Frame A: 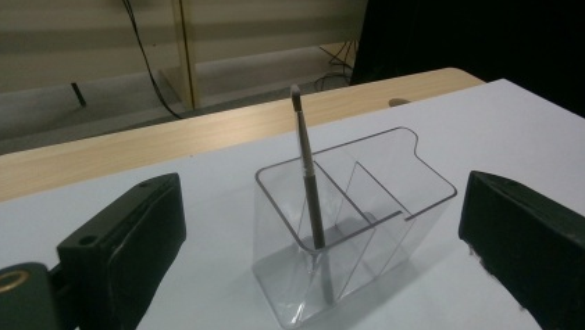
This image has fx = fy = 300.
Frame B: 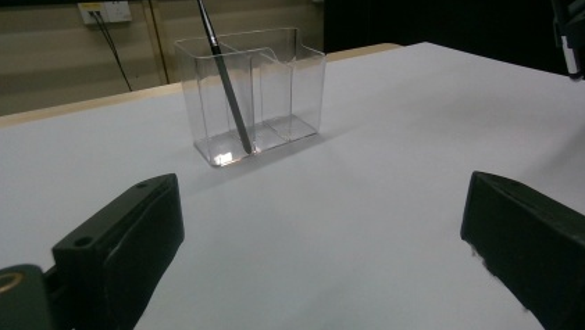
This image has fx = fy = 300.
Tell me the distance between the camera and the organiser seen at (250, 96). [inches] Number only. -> 10
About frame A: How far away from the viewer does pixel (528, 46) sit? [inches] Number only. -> 37
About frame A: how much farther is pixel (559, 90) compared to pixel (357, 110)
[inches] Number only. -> 17
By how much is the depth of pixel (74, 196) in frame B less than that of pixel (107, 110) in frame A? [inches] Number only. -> 48
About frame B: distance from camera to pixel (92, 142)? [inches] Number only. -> 12
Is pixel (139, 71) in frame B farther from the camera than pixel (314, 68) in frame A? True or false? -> False
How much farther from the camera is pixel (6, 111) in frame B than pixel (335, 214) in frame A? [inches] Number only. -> 37
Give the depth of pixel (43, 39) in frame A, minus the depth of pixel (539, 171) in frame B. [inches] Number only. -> 28
